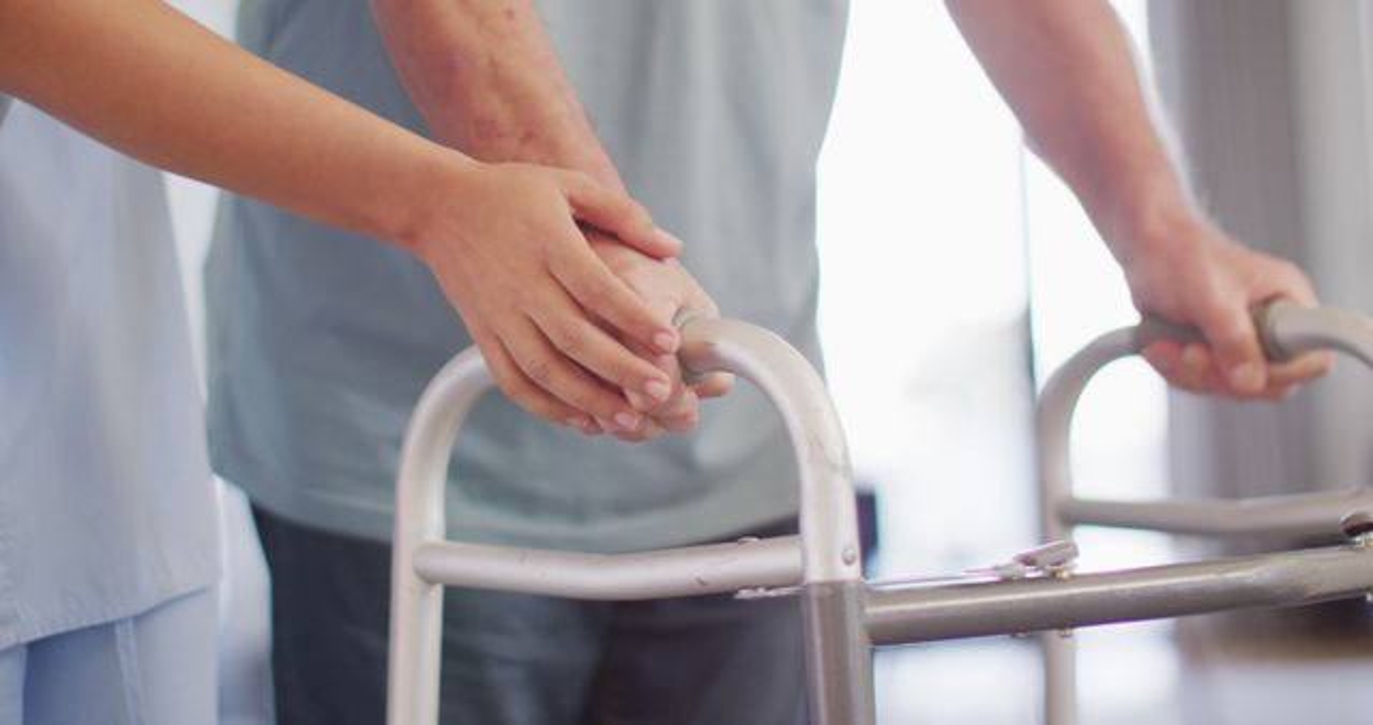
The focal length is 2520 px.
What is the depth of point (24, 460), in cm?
195.5
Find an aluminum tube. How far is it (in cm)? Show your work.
Pixel: (612, 571)
Endpoints: (415, 567), (796, 567)
Apparent size = 796 - 415 = 381 px
True size ~ 25.0 cm
Distance = focal length * true size / apparent size = 2520 * 25.0 / 381 = 165.4 cm
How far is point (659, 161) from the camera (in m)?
2.16
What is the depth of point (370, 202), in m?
1.65
